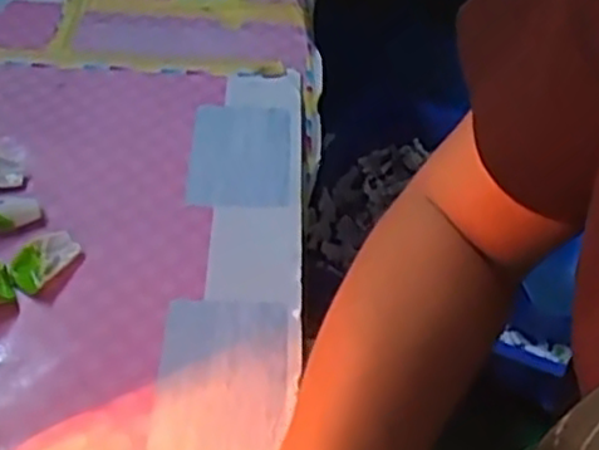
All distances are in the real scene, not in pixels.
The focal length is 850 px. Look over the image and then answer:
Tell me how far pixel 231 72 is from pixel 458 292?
0.358 m

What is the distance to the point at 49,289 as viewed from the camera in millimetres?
490

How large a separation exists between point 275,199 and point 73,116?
0.543 feet

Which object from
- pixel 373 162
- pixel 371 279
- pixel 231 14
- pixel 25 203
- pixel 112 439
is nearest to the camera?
pixel 371 279

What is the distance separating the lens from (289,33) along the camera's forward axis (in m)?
0.713

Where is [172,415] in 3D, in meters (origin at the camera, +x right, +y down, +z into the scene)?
(-0.066, 0.099, 0.440)

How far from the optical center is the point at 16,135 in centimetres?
59.1

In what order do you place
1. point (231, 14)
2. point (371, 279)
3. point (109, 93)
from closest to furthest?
1. point (371, 279)
2. point (109, 93)
3. point (231, 14)

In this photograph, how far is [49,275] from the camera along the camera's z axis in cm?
49.6

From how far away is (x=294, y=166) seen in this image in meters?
0.595

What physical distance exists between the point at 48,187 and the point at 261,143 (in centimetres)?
15.0

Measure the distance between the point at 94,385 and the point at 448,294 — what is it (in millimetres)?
202

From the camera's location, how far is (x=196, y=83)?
2.160 feet

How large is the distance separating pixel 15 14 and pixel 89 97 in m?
0.134

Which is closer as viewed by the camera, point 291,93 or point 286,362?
point 286,362

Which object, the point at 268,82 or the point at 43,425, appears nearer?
the point at 43,425

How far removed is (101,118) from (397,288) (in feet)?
1.080

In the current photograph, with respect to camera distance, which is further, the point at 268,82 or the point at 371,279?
the point at 268,82

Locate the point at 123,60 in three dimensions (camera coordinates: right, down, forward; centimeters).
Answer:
(-13.7, -12.8, 66.2)

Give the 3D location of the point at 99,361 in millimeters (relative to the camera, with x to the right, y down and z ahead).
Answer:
(-109, 74, 463)

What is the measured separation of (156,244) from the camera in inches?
20.91

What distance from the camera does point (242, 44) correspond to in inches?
27.36

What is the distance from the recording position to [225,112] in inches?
24.63
